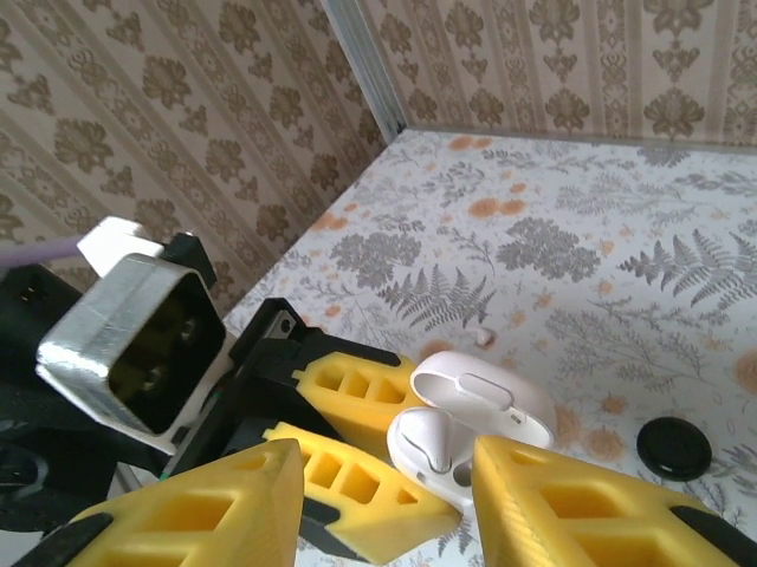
tool tip to the earbud at (424, 428) along axis: 1.3 in
TCP approach offset of the black round disc: 7.4 in
L/R of the earbud at (424, 428) w.r.t. gripper: Right
the black round disc horizontal side vs hand: Right
